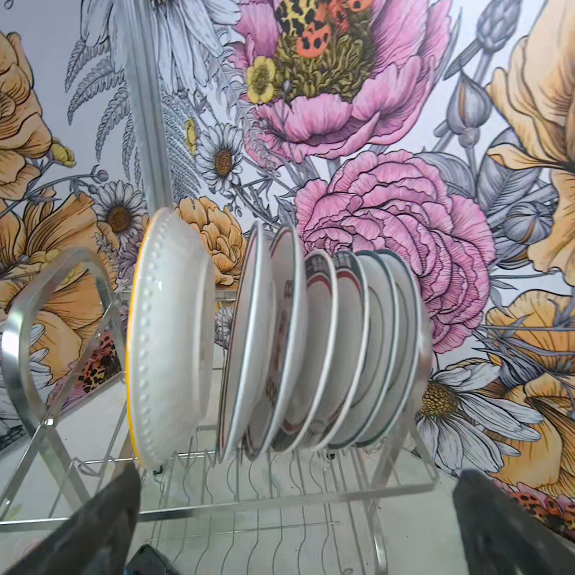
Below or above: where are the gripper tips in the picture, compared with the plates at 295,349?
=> The gripper tips appear below the plates at 295,349 in the picture.
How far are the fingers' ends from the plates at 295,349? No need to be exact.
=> Looks like 12 cm.
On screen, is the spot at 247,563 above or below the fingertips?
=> The spot at 247,563 appears below the fingertips in the photo.
